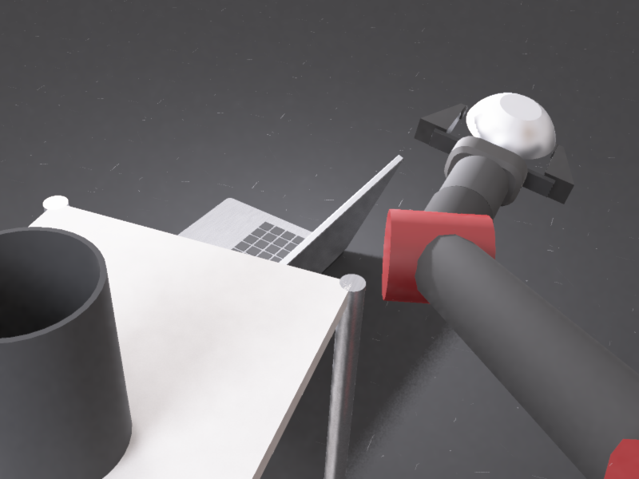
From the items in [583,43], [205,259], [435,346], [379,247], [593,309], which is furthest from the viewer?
[583,43]

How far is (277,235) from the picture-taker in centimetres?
110.2

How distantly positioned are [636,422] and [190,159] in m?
0.987

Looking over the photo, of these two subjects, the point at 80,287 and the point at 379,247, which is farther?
the point at 379,247

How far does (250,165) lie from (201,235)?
0.705 feet

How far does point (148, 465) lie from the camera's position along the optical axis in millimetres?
412

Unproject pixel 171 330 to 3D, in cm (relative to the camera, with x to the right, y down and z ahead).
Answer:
(-9.4, 5.8, 49.2)

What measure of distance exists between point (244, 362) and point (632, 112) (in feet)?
4.023

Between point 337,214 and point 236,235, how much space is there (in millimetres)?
279

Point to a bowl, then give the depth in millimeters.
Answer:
[513,124], 831 millimeters

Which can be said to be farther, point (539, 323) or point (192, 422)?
point (539, 323)

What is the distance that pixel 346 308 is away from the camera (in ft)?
1.772

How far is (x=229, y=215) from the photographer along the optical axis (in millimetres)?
1134

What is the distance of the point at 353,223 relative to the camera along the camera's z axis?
0.976m

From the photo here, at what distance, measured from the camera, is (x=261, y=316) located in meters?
0.506

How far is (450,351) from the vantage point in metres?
0.952

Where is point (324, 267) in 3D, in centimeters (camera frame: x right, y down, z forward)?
(0.7, 3.7, 103.4)

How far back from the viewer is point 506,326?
506mm
